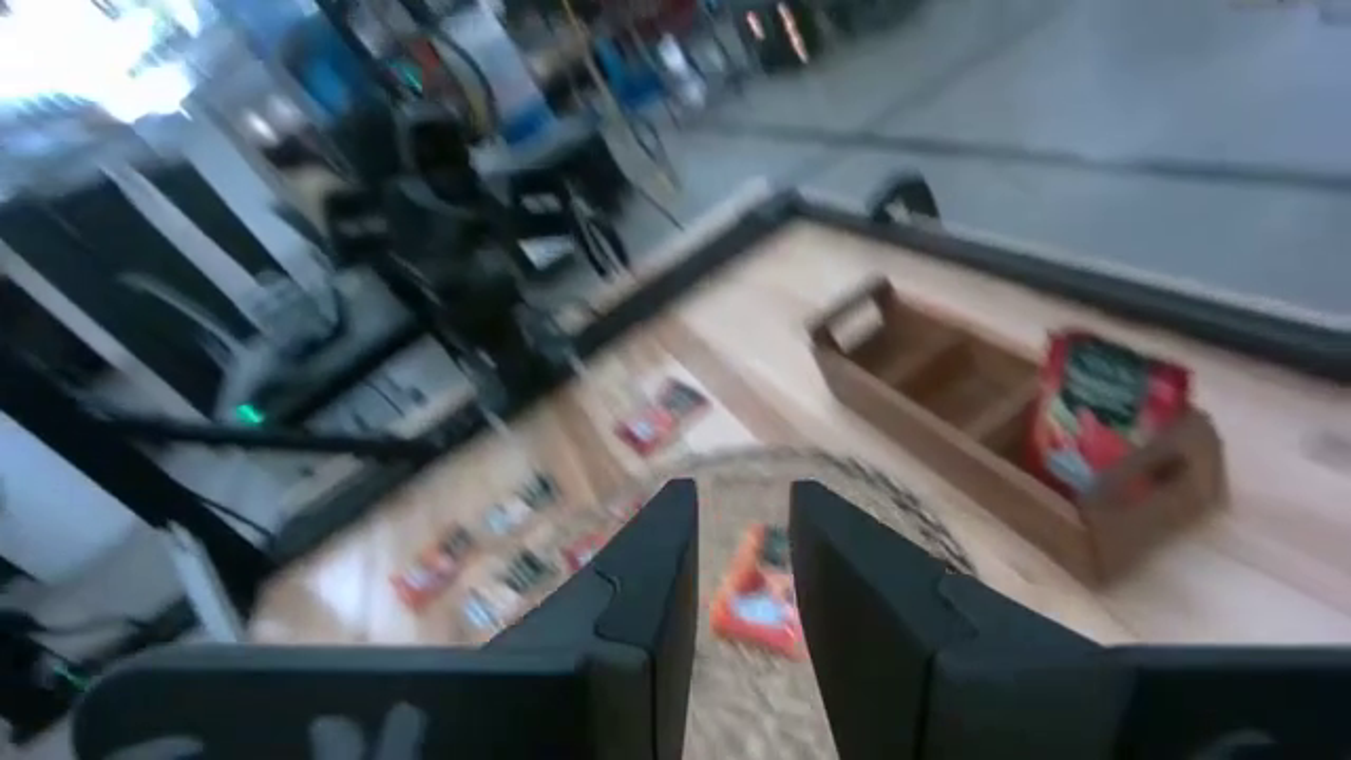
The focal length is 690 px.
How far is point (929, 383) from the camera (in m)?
0.439
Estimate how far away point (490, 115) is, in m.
1.099
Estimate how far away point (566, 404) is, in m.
0.719
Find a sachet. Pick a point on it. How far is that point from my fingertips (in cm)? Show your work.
Where the fingertips would meet: pixel (745, 500), depth ≈ 10.9 cm
Sachet: pixel (1098, 402), depth ≈ 32.8 cm
Ahead = object depth - fingertip depth = 32.8 - 10.9 = 21.9 cm
Right of the fingertips ≈ 19.2 cm
Down from the fingertips ≈ -0.9 cm
Total distance = √(ahead² + right² + down²) = √(21.9² + 19.2² + (-0.9)²) = 29.1 cm
